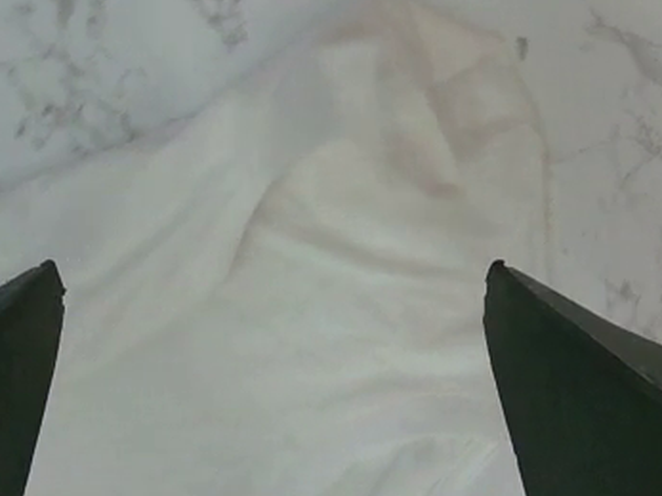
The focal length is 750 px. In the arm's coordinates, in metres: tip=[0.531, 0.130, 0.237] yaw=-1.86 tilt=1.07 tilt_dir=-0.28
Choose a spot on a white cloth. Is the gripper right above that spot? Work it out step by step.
White cloth: pixel (273, 454)
Where the gripper would land: (286, 315)
Offset right in the image ≈ -0.008 m
Offset up in the image ≈ -0.066 m
Image right, in the arm's axes = (cos(yaw), sin(yaw)) = (cos(-1.86), sin(-1.86)) = (-0.285, -0.958)
Image up, in the arm's axes = (-sin(yaw), cos(yaw)) = (0.958, -0.285)
Move = offset right × image right + offset up × image up = -0.008 × (-0.285, -0.958) + (-0.066) × (0.958, -0.285) = (-0.061, 0.026) m
New position = tip + move = (0.531, 0.130) + (-0.061, 0.026) = (0.470, 0.156) m
Length of the move = √((-0.061)² + 0.026²) = 0.066 m
Lined up (within 0.02 m)? 0.066 ≥ 0.02, so no
